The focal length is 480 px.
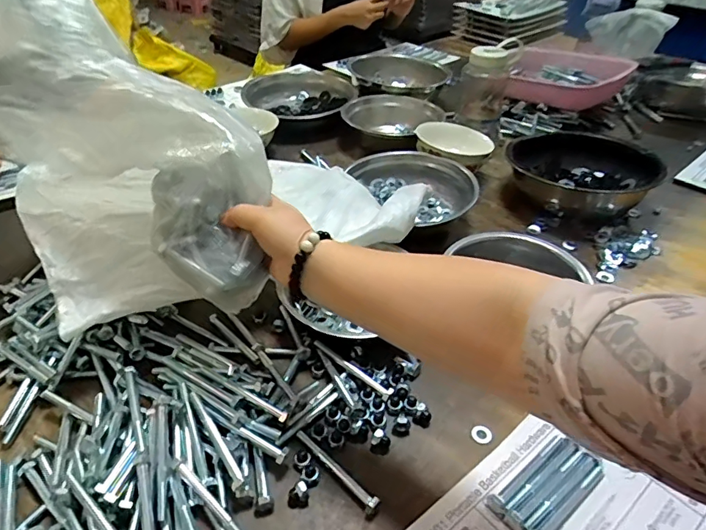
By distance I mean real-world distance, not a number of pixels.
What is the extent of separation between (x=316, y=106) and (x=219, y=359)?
0.845 m

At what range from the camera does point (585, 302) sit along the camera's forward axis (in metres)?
0.289

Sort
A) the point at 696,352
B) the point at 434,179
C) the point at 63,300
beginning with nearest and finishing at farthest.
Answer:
the point at 696,352 < the point at 63,300 < the point at 434,179

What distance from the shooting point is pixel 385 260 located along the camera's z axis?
1.291 ft

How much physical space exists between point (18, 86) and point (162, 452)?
38.9 centimetres

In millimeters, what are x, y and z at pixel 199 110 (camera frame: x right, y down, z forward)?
(-143, -143, 444)

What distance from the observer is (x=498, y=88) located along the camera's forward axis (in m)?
1.205

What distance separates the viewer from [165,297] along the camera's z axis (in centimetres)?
54.2

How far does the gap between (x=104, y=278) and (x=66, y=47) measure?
9.52 inches

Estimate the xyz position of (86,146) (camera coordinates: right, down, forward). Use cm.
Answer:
(-27.1, -12.0, 48.0)

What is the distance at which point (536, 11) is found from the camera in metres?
1.785

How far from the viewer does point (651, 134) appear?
1.118 metres

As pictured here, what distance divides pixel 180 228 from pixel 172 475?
0.223 metres

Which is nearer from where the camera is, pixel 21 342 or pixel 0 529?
pixel 0 529

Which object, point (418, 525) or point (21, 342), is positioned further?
point (21, 342)

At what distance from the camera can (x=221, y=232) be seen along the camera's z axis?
455mm

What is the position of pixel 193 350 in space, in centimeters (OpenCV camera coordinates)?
(-18.3, 9.7, 54.6)

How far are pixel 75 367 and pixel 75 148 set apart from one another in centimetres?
24.3

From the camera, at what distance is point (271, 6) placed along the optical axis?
152.9cm

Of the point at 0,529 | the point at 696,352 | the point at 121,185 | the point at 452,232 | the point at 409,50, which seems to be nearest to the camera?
the point at 696,352

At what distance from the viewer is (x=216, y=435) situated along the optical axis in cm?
45.2

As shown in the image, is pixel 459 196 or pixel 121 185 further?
pixel 459 196

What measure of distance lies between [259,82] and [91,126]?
73.4 cm
